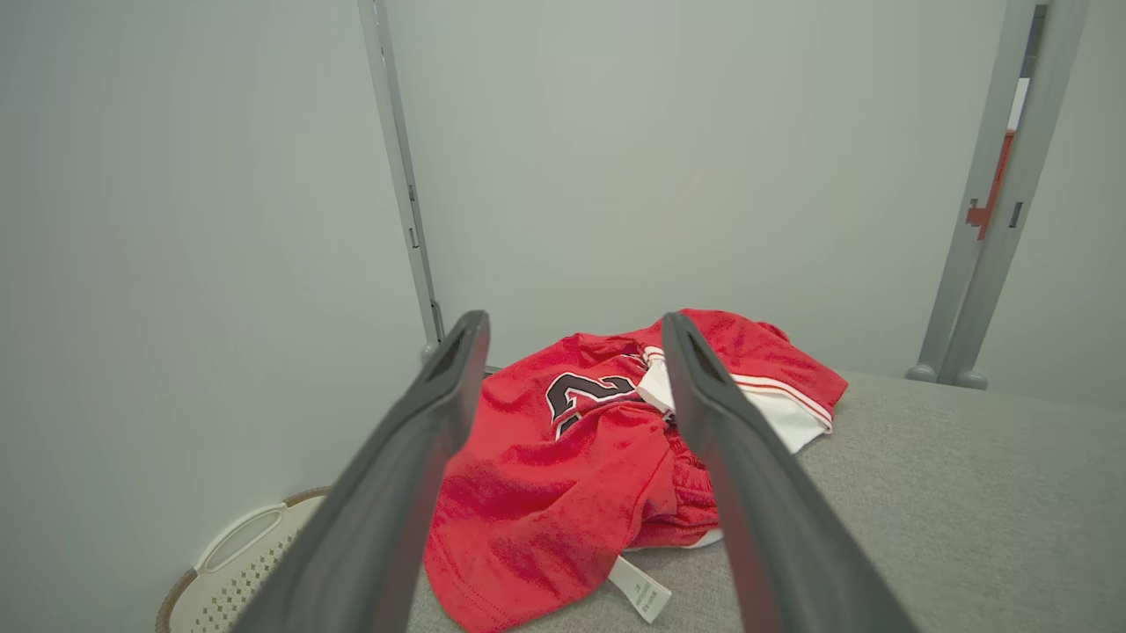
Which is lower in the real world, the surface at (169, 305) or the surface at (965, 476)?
The surface at (965, 476).
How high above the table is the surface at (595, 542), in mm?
Around 40 millimeters.
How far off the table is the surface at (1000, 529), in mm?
Around 0 millimeters.
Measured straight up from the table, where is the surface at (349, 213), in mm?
Around 167 millimeters.
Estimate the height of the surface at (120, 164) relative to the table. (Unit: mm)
Around 263 millimeters.
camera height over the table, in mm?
Around 248 millimeters.
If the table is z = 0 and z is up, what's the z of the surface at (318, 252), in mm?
Around 125 millimeters.
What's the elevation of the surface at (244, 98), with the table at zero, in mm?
Around 318 millimeters.
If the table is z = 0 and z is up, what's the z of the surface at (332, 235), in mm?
Around 143 millimeters.
